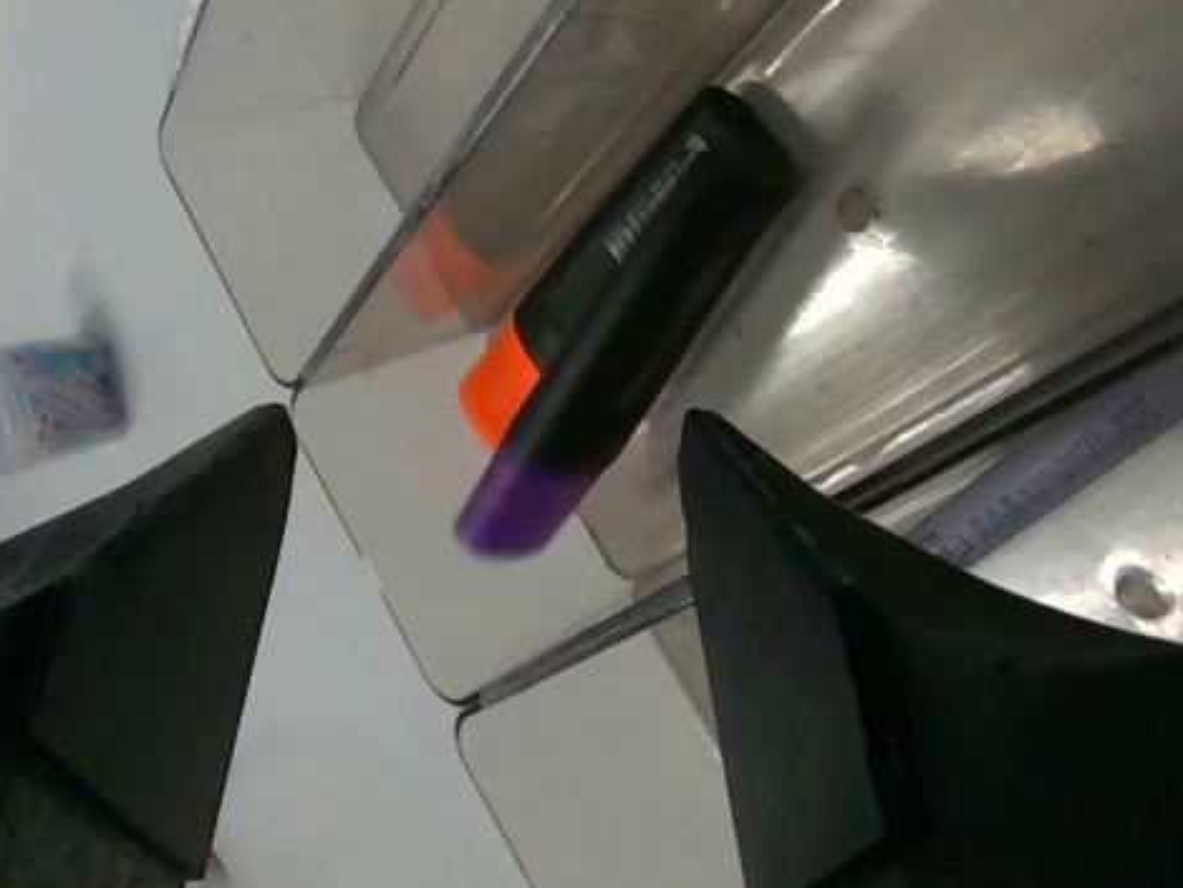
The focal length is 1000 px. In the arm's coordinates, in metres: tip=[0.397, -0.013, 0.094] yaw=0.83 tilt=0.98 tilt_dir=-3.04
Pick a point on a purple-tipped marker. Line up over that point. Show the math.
Purple-tipped marker: at (639, 316)
Going straight down, the gripper lands at: (780, 328)
Offset right in the image ≈ -0.022 m
Offset up in the image ≈ 0.000 m
Image right, in the arm's axes = (cos(yaw), sin(yaw)) = (cos(0.83), sin(0.83)) = (0.675, 0.738)
Image up, in the arm's axes = (-sin(yaw), cos(yaw)) = (-0.738, 0.675)
Move = offset right × image right + offset up × image up = -0.022 × (0.675, 0.738) + 0.000 × (-0.738, 0.675) = (-0.015, -0.016) m
Goal = tip + move = (0.397, -0.013) + (-0.015, -0.016) = (0.382, -0.029) m
Distance to move = √((-0.015)² + (-0.016)²) = 0.022 m
Lined up before the move (within 0.02 m)? 0.022 ≥ 0.02, so no
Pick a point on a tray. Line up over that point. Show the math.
Tray: at (324, 34)
Going straight down, the gripper lands at: (780, 328)
Offset right in the image ≈ -0.116 m
Offset up in the image ≈ 0.055 m
Image right, in the arm's axes = (cos(yaw), sin(yaw)) = (cos(0.83), sin(0.83)) = (0.675, 0.738)
Image up, in the arm's axes = (-sin(yaw), cos(yaw)) = (-0.738, 0.675)
Move = offset right × image right + offset up × image up = -0.116 × (0.675, 0.738) + 0.055 × (-0.738, 0.675) = (-0.119, -0.048) m
Goal = tip + move = (0.397, -0.013) + (-0.119, -0.048) = (0.278, -0.061) m
Distance to move = √((-0.119)² + (-0.048)²) = 0.128 m
Lined up before the move (within 0.02 m)? 0.128 ≥ 0.02, so no
